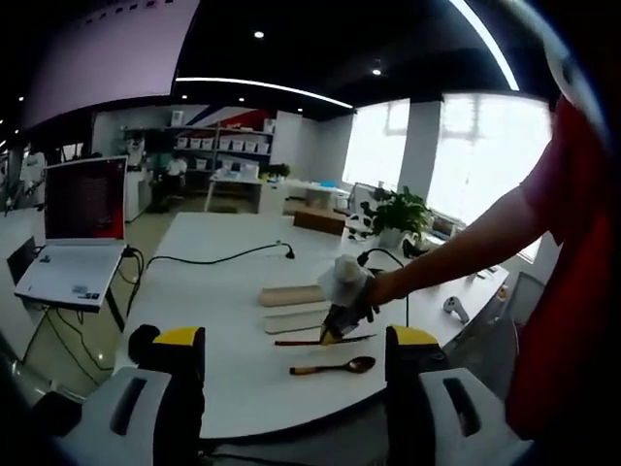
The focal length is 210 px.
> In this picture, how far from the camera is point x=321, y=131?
572.1 cm, roughly.
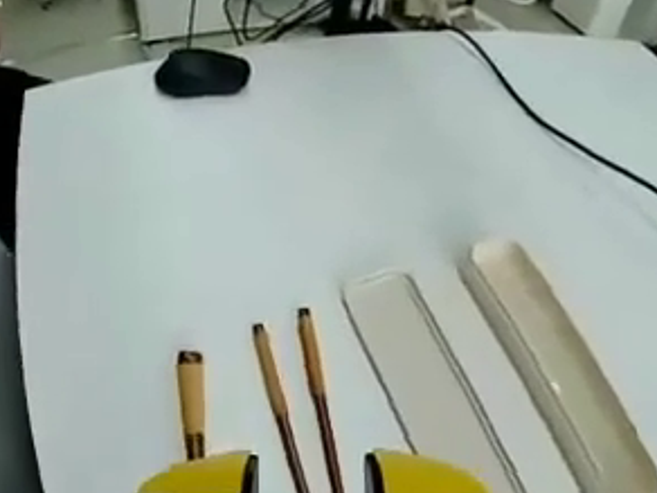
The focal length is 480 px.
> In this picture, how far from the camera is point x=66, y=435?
23.9 cm, roughly.
